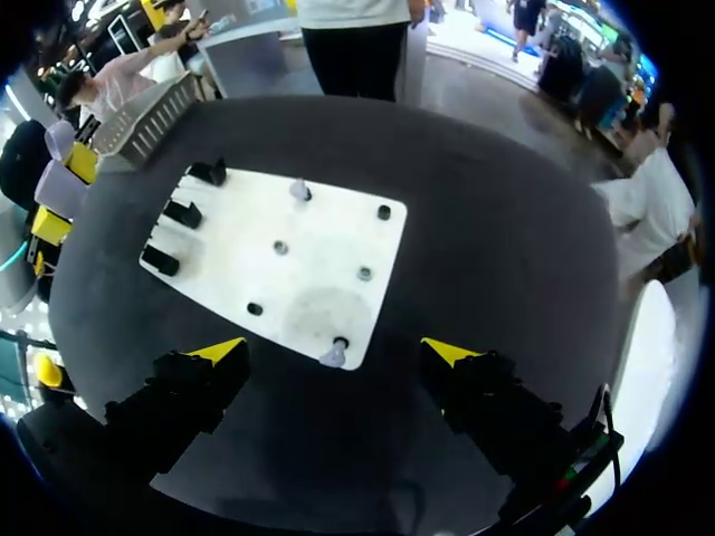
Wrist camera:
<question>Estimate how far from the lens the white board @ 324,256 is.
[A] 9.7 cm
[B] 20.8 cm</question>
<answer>[B]</answer>
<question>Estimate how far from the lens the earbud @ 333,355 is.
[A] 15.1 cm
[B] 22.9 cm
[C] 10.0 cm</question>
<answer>[A]</answer>
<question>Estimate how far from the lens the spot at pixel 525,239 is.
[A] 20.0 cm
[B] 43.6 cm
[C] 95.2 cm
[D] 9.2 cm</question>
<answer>[A]</answer>
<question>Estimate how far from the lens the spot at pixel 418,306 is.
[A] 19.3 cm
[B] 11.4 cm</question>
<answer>[A]</answer>
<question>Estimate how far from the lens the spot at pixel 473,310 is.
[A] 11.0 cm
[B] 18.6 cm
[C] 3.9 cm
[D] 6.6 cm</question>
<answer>[B]</answer>
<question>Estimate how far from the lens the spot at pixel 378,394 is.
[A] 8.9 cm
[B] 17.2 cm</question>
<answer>[B]</answer>
